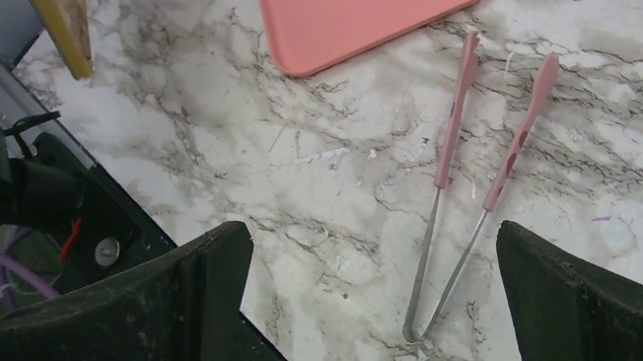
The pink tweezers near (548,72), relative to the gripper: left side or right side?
Right, I think.
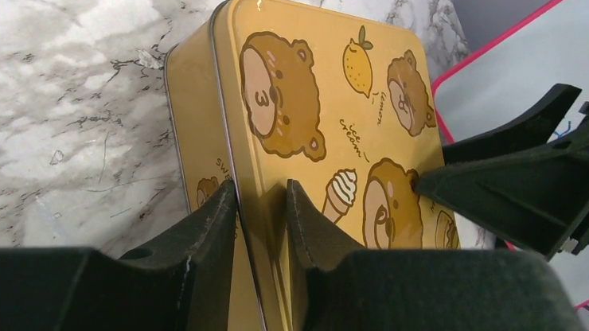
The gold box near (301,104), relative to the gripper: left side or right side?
Right, I think.
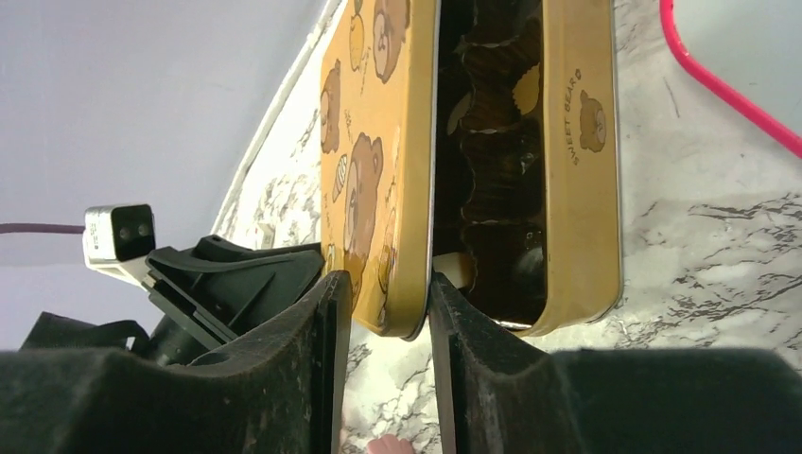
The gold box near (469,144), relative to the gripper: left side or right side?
Right, I think.
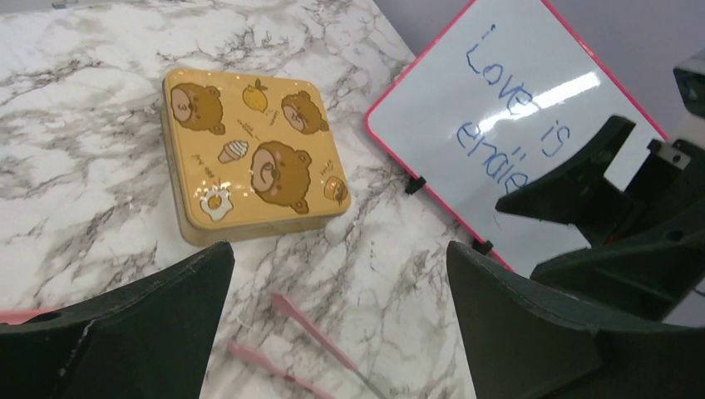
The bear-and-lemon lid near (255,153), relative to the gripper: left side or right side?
Left, I think.
